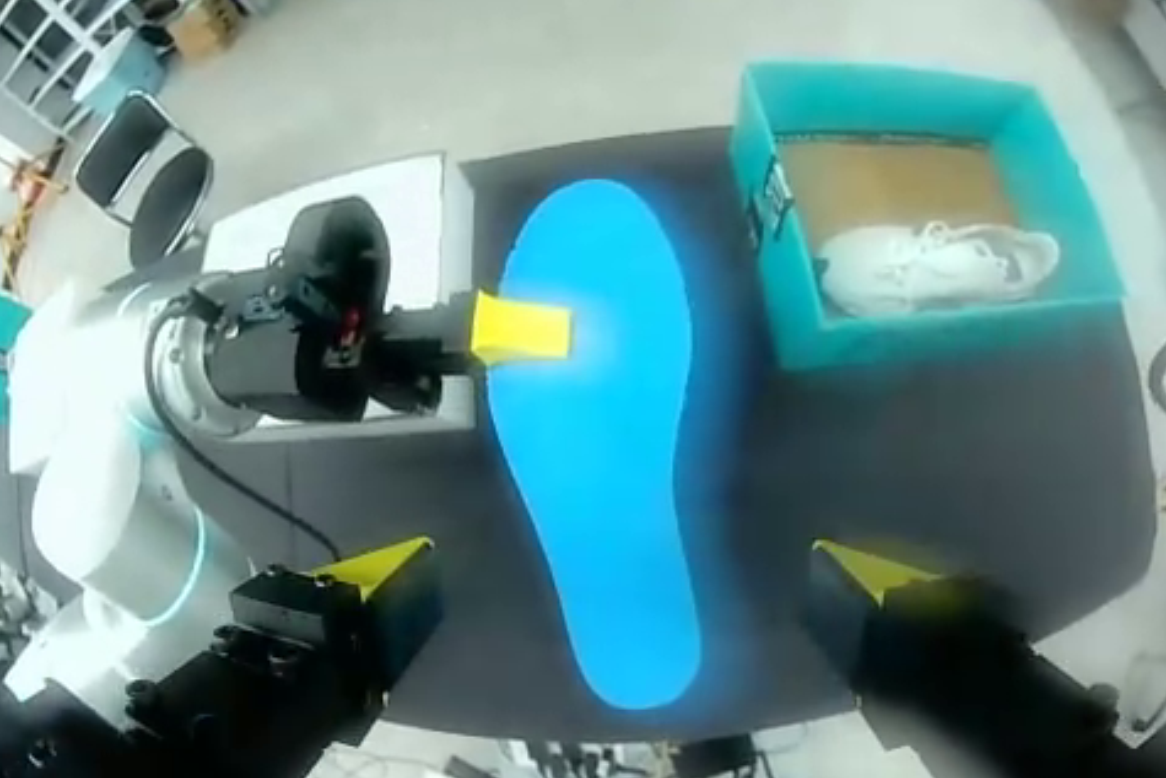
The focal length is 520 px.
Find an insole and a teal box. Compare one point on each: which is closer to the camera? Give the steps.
Insole: pixel (583, 423), depth: about 20.8 cm
Teal box: pixel (789, 96), depth: about 49.3 cm
Compare the depths: 20.8 < 49.3
Answer: insole
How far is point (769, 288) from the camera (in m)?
0.518
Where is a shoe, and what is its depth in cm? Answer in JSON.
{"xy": [877, 268], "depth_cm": 46.3}
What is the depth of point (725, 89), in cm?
151.2
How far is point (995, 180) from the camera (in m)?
0.555
